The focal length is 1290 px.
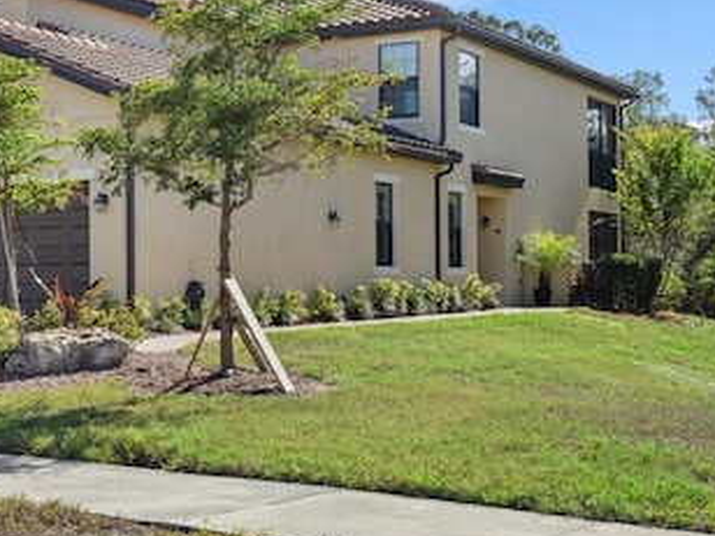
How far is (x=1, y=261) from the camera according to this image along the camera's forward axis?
19.4 metres

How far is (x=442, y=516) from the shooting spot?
26.3ft

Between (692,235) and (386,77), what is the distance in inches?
792

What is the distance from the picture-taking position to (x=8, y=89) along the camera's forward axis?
15.3 m

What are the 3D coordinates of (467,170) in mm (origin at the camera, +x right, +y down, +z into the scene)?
(2265, -2029, 27217)

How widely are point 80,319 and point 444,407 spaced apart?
573 cm

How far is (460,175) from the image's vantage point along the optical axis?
27.1 metres

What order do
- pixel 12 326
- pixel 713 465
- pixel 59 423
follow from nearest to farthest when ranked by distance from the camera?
pixel 713 465, pixel 59 423, pixel 12 326

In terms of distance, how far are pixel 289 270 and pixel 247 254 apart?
124 centimetres

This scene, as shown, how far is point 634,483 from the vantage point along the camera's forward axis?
878cm

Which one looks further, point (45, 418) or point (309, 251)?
point (309, 251)

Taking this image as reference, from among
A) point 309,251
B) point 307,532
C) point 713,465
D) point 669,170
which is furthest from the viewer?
point 669,170

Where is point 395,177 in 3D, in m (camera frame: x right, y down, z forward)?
(0.71, -1.72, 24.73)

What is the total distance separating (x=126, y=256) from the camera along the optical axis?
18.1 meters

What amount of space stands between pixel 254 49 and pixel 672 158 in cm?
1795

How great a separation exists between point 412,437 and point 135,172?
800 centimetres

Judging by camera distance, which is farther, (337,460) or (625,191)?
(625,191)

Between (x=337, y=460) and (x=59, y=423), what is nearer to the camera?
(x=337, y=460)

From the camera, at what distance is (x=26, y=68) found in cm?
1538

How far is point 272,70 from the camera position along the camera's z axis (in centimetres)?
1394

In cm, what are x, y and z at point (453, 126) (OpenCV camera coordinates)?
(192, -286, 2636)

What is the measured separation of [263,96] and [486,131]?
15.3 m

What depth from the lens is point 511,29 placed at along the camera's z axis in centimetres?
6168
